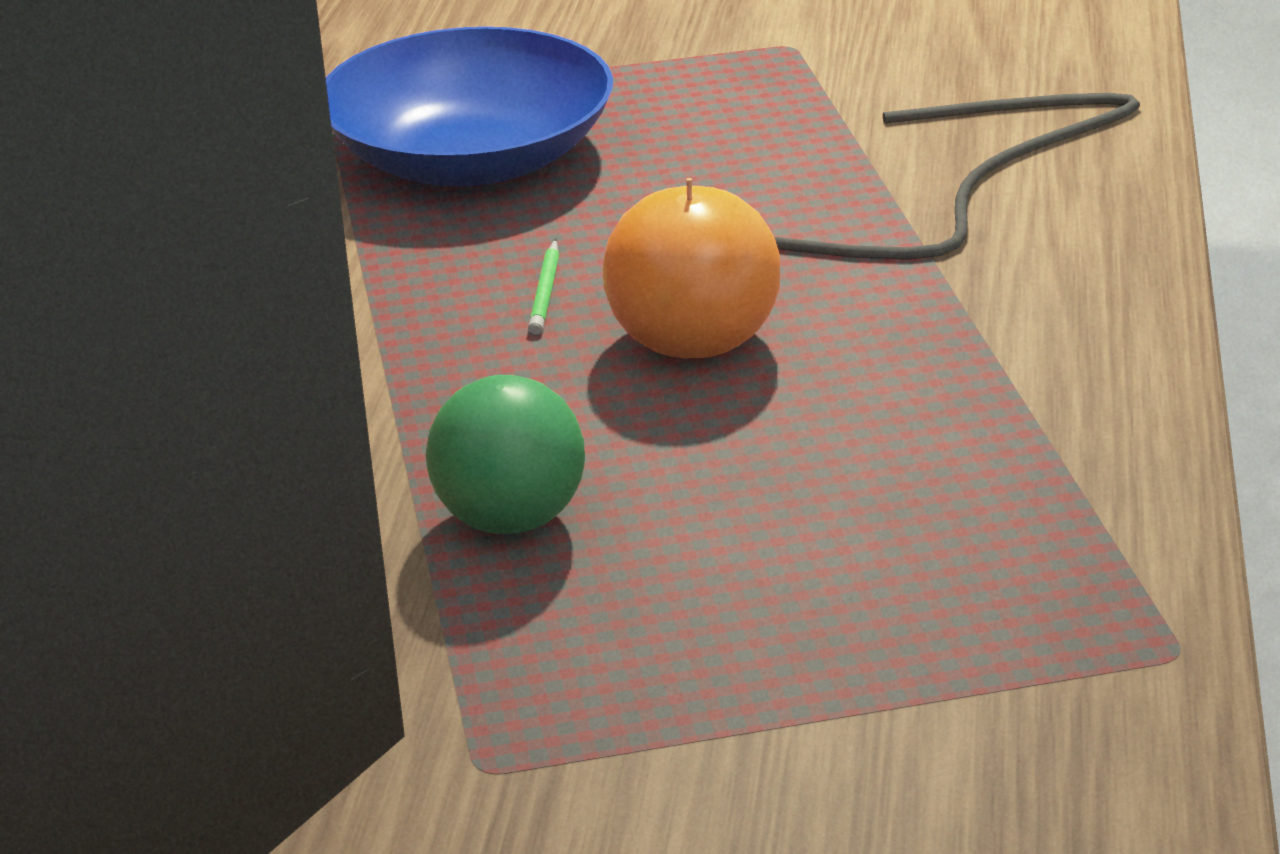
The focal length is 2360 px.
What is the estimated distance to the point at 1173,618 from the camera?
93.6 cm

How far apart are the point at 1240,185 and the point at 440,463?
233.8 cm

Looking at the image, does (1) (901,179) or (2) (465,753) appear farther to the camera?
(1) (901,179)

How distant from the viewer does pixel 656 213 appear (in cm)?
107.6

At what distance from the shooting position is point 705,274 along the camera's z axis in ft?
3.485

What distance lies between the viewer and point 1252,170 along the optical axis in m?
3.146

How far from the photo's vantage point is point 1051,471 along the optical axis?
1.023 metres

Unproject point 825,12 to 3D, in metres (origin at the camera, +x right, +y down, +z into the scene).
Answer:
(0.113, -0.253, 1.439)

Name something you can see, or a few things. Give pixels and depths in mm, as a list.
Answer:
- pen (544, 290): 1156 mm

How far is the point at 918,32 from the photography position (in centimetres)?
141.0

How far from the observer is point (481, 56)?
1340 millimetres

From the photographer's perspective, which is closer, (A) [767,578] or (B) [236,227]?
(B) [236,227]

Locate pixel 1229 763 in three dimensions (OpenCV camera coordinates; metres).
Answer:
(0.216, 0.123, 0.864)

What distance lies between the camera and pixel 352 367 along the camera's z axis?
0.670m

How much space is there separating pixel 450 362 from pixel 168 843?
0.477 m

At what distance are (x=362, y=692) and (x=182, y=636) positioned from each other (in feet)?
0.301

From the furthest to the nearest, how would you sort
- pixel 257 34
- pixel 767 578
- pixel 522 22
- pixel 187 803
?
pixel 522 22, pixel 767 578, pixel 187 803, pixel 257 34
